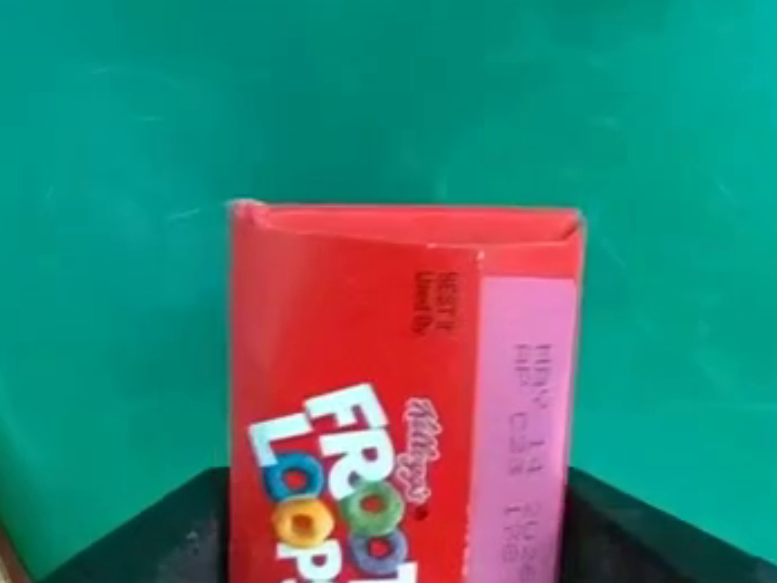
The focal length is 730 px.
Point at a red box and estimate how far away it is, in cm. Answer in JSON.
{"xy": [409, 304], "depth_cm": 8.6}
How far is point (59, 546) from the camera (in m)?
0.216
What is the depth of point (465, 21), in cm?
19.6
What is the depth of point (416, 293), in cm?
8.6
